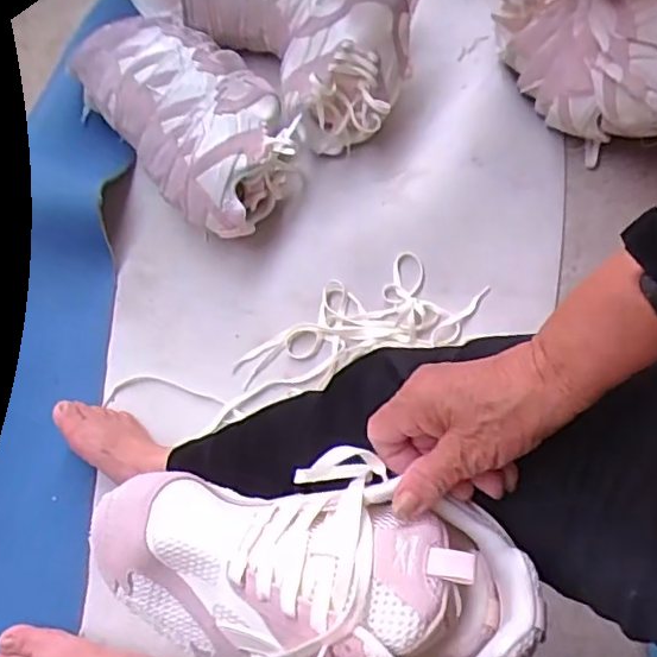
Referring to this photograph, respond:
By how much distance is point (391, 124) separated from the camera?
36.44 inches

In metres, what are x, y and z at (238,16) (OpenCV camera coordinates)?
(-0.136, -0.470, 1.015)

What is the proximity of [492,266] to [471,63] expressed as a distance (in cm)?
40.0

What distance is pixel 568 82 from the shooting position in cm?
86.3

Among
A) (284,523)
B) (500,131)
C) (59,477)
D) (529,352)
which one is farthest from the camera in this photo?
(500,131)

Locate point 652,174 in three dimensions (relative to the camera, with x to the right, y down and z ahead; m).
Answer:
(0.417, -0.199, 0.866)

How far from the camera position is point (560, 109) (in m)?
0.865

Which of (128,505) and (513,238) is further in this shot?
(513,238)

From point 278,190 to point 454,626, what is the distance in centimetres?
66.5

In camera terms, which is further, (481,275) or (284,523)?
(481,275)

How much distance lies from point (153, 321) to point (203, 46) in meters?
0.398

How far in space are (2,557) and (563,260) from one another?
0.748 metres

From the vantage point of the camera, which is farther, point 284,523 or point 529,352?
point 284,523

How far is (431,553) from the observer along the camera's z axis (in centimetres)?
34.7

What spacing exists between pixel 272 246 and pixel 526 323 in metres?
0.343

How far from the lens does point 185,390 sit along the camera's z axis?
2.707ft

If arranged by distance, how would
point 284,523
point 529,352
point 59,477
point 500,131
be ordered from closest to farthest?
point 529,352
point 284,523
point 59,477
point 500,131

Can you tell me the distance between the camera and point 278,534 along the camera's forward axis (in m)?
0.369

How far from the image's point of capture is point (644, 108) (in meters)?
0.759

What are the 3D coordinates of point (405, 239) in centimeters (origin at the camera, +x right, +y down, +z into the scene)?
(9.8, -11.3, 85.4)

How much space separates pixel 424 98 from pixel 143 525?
0.807 m

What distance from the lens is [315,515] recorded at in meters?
0.374

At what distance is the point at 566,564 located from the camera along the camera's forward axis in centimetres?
37.2
